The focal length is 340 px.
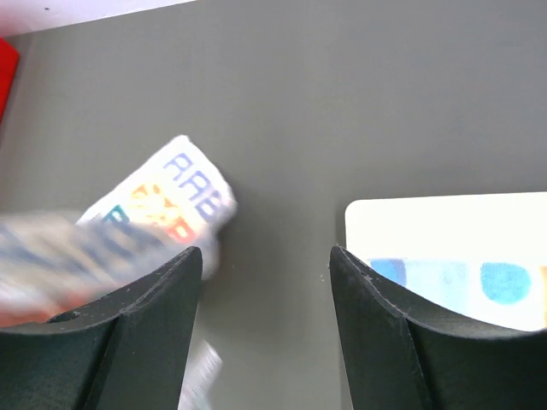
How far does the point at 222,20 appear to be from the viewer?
1.755 feet

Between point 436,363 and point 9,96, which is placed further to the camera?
point 9,96

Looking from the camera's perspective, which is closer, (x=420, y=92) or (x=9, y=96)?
(x=420, y=92)

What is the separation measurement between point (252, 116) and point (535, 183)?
1.151 feet

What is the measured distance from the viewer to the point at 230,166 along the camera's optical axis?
1.494 ft

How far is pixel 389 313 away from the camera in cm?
8.0

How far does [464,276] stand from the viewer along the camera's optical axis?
32.7 centimetres

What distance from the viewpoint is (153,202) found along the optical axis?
46.5cm

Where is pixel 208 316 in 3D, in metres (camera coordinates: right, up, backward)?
(-0.079, -0.131, -0.403)

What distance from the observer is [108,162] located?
1.648ft

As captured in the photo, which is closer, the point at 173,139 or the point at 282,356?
the point at 282,356

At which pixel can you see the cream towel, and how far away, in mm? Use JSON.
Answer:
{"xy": [184, 192], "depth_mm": 459}

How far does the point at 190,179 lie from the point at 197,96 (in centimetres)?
13.3

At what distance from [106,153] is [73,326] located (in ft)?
1.657

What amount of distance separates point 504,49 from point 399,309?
48.4 cm

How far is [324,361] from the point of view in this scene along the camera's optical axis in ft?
1.185

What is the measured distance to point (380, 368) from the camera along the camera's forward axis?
83 mm

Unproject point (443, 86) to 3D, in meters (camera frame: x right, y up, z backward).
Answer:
(0.216, 0.154, -0.422)
